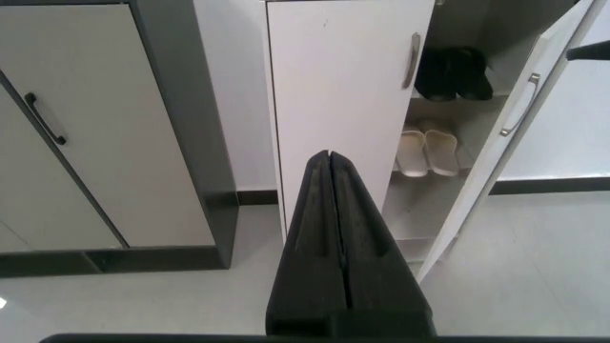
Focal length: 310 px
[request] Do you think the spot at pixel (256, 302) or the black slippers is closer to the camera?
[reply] the black slippers
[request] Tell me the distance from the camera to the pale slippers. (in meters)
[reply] 0.933 metres
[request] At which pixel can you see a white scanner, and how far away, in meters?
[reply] not in view
